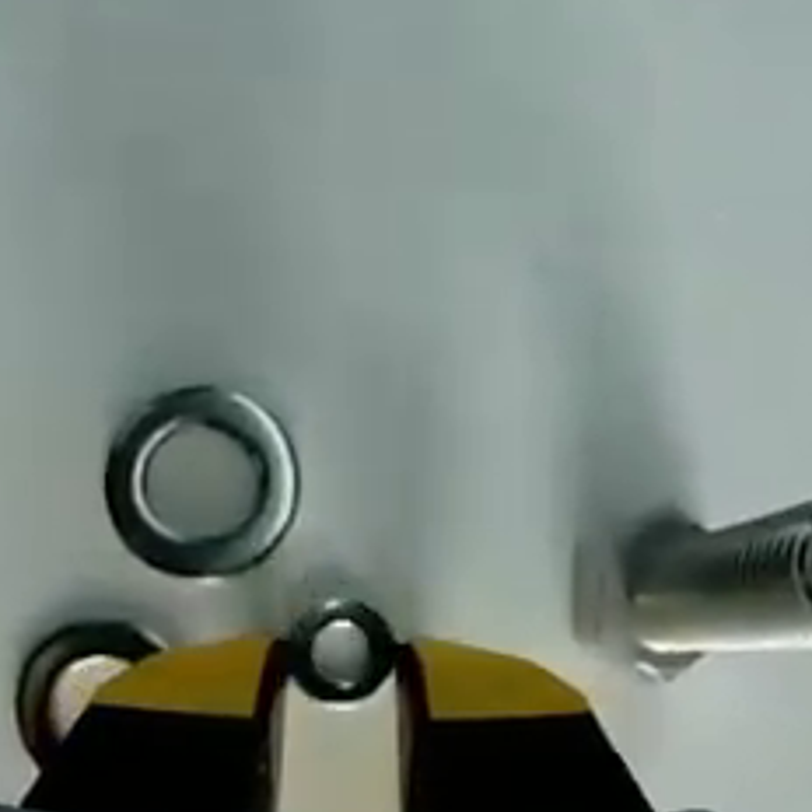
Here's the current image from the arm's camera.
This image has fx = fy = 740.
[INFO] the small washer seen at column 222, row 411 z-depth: 0.14 m
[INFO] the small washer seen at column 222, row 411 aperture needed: 0.04 m
